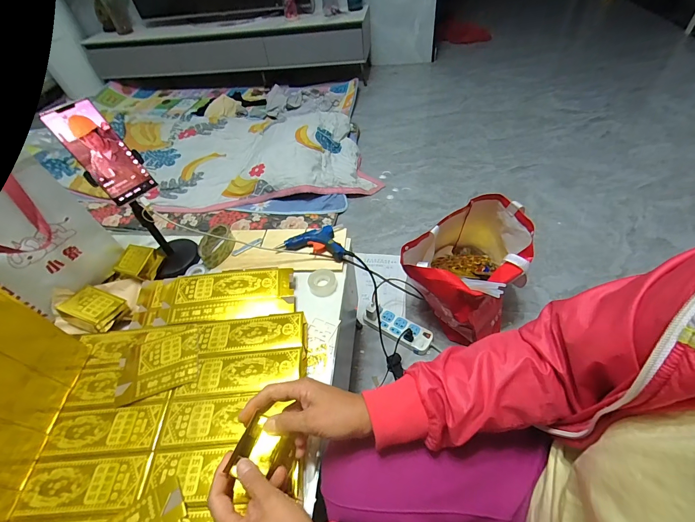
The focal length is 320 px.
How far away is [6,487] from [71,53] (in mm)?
2368

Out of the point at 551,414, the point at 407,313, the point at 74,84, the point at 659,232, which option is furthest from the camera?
the point at 74,84

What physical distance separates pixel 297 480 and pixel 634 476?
1.134ft

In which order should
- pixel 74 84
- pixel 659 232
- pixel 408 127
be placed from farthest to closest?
pixel 74 84 > pixel 408 127 > pixel 659 232

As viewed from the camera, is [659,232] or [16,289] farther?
[659,232]

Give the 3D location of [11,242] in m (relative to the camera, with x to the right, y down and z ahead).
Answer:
(-0.543, -0.030, 0.520)

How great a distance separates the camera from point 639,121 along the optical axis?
5.288 ft

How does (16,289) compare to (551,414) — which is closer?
(551,414)

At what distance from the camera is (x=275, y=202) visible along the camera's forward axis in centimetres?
129.0

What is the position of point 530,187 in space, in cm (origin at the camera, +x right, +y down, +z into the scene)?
(74.1, -29.8, 130.8)

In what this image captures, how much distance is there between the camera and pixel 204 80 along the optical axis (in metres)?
1.942

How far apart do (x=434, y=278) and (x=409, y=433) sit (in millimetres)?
458

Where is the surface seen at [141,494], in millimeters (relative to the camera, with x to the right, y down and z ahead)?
(-254, 287, 397)

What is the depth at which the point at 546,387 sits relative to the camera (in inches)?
12.69

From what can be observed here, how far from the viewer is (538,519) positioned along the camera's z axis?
33.8cm

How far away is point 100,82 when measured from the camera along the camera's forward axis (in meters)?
2.013

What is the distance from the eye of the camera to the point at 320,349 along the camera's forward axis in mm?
540

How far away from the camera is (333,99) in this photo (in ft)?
5.924

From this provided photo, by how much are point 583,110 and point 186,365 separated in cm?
218.0

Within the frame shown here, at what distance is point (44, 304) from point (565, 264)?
1.369 metres

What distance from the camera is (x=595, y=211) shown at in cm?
122.1

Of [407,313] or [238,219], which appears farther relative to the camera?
[238,219]

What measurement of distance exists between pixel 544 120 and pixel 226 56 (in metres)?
1.762
